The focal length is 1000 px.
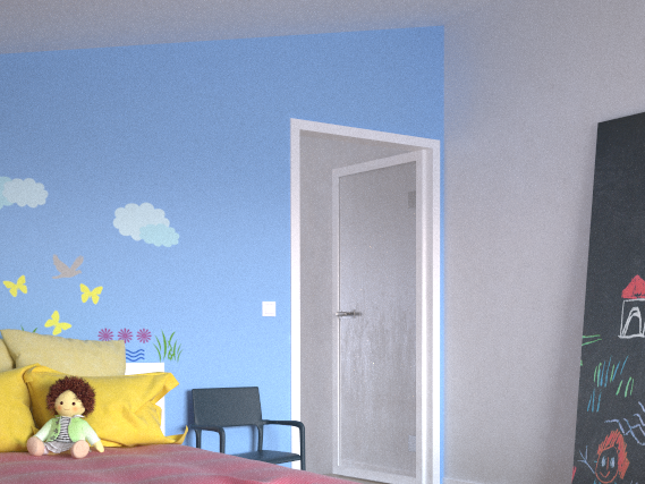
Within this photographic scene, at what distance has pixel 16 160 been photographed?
4.84 m

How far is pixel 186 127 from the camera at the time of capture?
5.30 meters

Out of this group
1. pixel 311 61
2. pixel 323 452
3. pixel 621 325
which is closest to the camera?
pixel 621 325

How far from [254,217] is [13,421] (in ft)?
6.11

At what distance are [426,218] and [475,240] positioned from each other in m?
0.39

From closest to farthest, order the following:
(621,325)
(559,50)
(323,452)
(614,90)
(621,325) < (614,90) < (559,50) < (323,452)

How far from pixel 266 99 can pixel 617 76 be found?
1.84 meters

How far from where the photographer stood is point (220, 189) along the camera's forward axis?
5370 mm

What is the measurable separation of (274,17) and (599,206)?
185 centimetres

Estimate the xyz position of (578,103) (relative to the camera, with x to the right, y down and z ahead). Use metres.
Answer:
(1.33, -0.72, 5.23)

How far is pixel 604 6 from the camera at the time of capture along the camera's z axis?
202 inches

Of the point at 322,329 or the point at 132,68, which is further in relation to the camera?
the point at 322,329

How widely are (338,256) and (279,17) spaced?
2081 millimetres

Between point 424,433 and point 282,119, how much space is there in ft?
6.69

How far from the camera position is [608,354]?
4736 mm

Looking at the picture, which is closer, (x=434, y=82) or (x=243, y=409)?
(x=243, y=409)

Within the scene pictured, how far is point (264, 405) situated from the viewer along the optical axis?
5.39m

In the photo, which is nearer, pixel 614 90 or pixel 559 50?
pixel 614 90

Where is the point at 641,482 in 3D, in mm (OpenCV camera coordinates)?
(1463, 1097, 4431)

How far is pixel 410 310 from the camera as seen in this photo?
20.3ft

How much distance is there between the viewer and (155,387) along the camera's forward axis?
14.5 ft

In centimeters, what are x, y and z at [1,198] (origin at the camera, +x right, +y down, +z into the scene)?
(-146, -19, 479)

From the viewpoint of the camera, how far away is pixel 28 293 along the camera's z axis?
4809 millimetres
